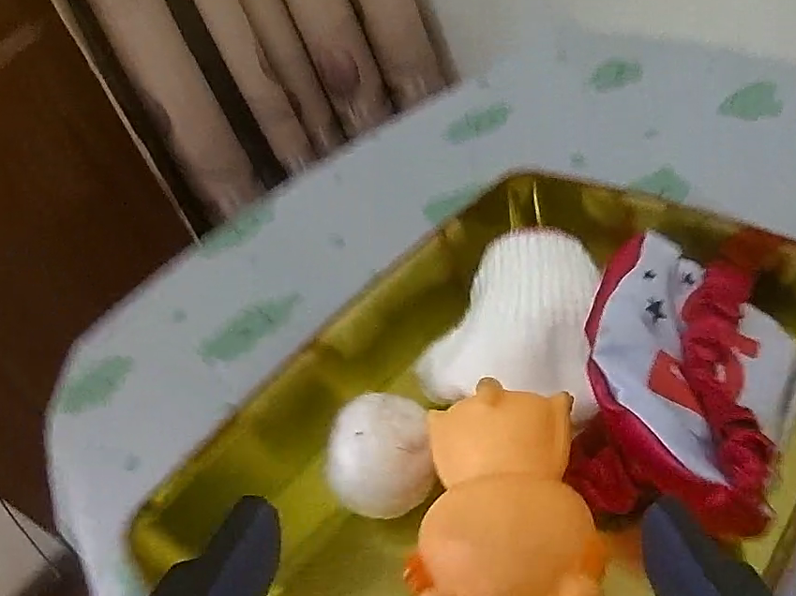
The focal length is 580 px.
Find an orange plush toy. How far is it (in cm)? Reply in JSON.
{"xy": [507, 544], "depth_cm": 14.8}
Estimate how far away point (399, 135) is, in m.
0.450
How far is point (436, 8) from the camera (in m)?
0.691
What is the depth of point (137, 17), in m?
0.497
